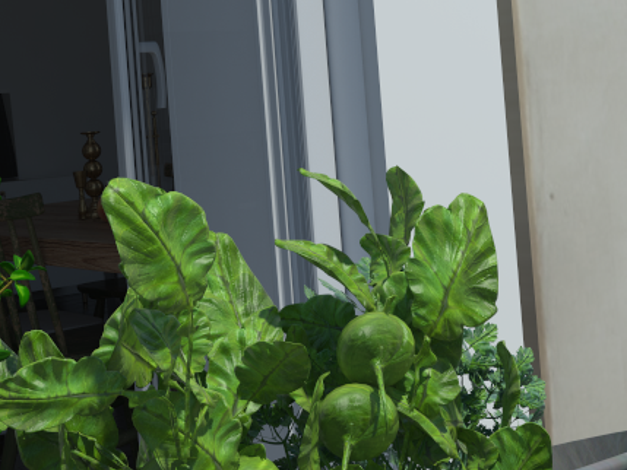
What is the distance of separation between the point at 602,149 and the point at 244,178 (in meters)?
13.4

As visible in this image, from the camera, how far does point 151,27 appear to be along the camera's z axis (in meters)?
14.3

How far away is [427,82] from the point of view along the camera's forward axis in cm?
187

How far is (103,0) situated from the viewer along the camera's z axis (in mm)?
8052

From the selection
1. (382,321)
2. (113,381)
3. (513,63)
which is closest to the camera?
(113,381)

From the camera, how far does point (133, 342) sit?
0.52 meters

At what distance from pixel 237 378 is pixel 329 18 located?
1408 millimetres

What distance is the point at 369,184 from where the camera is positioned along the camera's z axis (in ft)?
6.13

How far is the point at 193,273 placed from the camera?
470 millimetres

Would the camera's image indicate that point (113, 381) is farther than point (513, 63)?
No

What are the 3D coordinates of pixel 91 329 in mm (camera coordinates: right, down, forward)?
(-574, 239, 3459)

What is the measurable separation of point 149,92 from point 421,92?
1249 cm

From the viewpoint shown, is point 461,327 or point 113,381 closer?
point 113,381

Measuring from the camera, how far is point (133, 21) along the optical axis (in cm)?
1383

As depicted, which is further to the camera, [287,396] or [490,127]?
[490,127]

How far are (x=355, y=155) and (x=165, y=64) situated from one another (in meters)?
12.6

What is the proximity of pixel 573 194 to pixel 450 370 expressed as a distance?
4.50ft

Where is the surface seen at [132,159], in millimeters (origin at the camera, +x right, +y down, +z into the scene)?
(-327, -139, 2369)

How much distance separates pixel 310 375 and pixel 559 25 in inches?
54.9

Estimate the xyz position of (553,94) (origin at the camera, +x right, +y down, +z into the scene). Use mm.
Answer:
(356, -209, 1886)

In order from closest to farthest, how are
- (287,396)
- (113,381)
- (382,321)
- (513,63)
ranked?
(113,381), (382,321), (287,396), (513,63)

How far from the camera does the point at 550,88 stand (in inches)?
74.1

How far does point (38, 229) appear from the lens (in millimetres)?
3368
